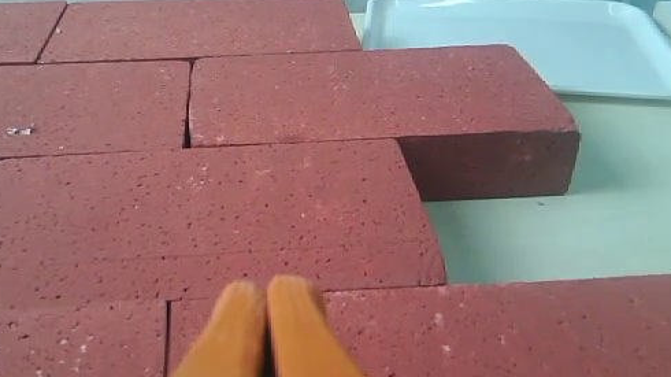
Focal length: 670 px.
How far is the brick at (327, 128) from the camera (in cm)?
41.3
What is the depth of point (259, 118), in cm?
42.3
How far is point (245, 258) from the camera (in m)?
0.32
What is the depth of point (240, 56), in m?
0.49
